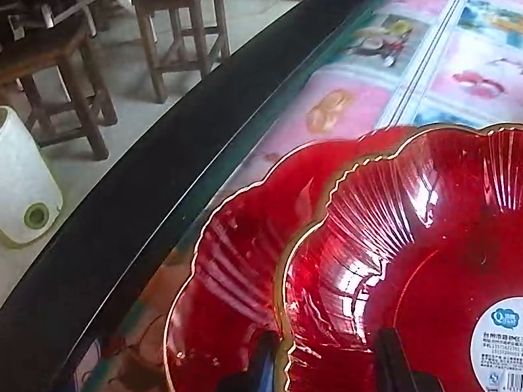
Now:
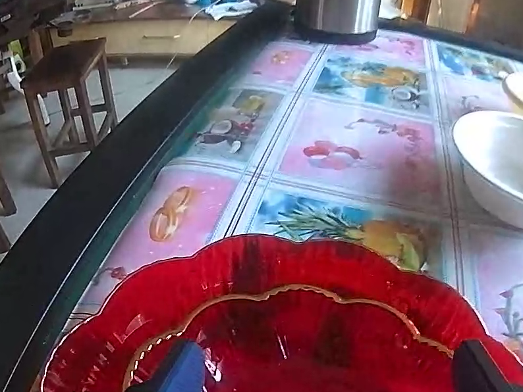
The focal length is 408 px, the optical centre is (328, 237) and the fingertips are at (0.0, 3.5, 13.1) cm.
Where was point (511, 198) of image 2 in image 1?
out of view
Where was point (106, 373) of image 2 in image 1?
[270, 244]
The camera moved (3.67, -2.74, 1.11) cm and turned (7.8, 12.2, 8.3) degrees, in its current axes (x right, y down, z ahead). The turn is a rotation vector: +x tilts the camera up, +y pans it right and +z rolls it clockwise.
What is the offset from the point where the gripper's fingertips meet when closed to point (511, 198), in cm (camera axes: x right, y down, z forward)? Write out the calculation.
Match in image 1: out of view, so can't triangulate
Depth by eye: about 24.6 cm
Right of the camera: about 11.9 cm
Down from the camera: about -2.5 cm
From the fingertips = (right, down, depth) - fingertips = (11.9, -2.5, 24.6) - (0.0, 3.5, 13.1) = (11.9, -6.0, 11.5) cm
Between the fingers? no
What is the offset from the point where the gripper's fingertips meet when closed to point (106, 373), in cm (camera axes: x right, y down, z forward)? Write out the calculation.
Match in image 1: (270, 244)
Lens distortion: too large to triangulate
Depth by eye: about 14.5 cm
Right of the camera: about -9.3 cm
Down from the camera: about 5.7 cm
From the fingertips = (right, down, depth) - fingertips = (-9.3, 5.7, 14.5) - (0.0, 3.5, 13.1) = (-9.3, 2.2, 1.4) cm
Between the fingers? no
